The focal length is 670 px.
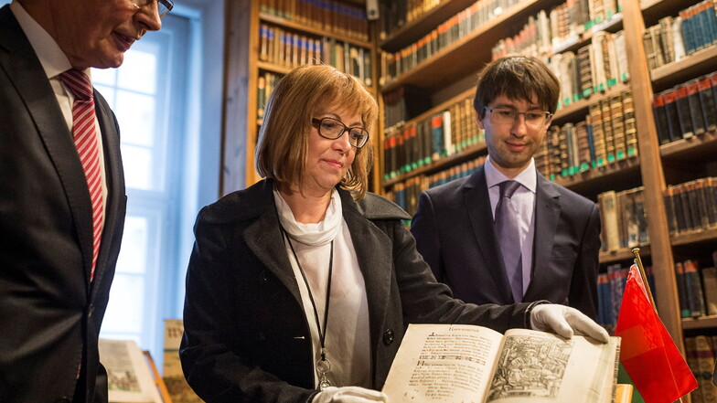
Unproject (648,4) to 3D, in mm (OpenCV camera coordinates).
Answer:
(1251, -851, 2877)

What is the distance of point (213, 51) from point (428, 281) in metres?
3.28

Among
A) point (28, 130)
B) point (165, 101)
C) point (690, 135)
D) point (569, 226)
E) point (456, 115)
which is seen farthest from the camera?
point (165, 101)

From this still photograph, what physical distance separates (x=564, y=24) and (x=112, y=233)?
8.88 ft

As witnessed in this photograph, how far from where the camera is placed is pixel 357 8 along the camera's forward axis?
4.56m

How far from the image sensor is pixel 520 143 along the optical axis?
2.14 m

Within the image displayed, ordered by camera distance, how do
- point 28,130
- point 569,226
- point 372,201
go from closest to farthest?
1. point 28,130
2. point 372,201
3. point 569,226

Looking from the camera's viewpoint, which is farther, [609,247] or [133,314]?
[133,314]

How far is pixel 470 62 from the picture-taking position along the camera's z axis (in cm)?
416

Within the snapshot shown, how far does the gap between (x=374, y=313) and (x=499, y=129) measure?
37.8 inches

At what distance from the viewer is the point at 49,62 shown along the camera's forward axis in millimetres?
1193

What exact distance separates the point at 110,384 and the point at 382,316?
73.4 inches

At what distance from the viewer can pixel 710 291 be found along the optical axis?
8.46 ft

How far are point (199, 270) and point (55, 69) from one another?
48 cm

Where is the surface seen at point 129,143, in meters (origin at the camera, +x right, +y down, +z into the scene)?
(-1.53, -0.39, 4.47)

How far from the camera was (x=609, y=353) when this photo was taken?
3.81 ft

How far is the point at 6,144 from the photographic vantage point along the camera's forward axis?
1060mm

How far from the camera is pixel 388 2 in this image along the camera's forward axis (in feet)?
15.3

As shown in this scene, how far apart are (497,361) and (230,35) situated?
3.60m

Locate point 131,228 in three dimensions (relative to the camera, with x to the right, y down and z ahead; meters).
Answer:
(-1.48, 0.18, 4.34)

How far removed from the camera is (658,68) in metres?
2.80

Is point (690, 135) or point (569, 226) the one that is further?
point (690, 135)

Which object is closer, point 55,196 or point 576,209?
point 55,196
